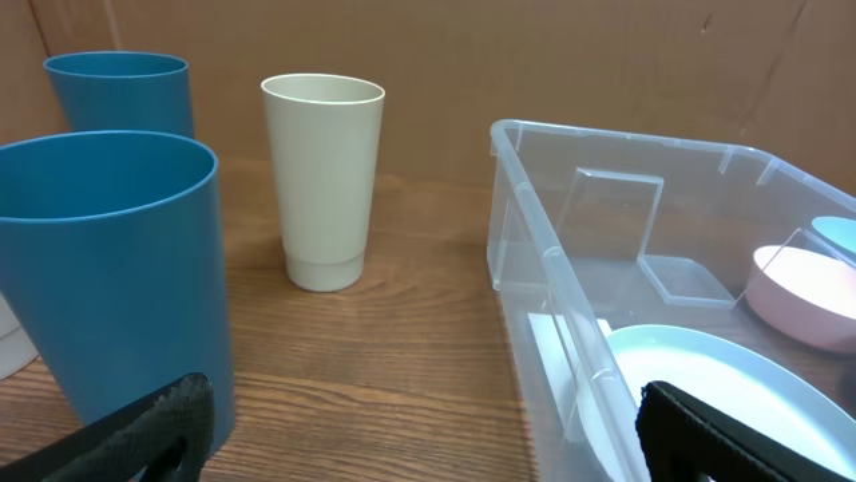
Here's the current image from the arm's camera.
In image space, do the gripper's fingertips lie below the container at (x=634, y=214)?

Yes.

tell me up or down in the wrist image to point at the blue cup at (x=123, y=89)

Head up to aim at the blue cup at (x=123, y=89).

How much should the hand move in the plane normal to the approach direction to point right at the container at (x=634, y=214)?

The sideways and vertical offset from the gripper's axis to the container at (x=634, y=214) is 209mm to the right and 97mm down.

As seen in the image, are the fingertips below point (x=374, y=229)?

Yes.

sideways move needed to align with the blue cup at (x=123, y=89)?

It's 206mm to the left.

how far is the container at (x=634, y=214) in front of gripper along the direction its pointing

337mm.

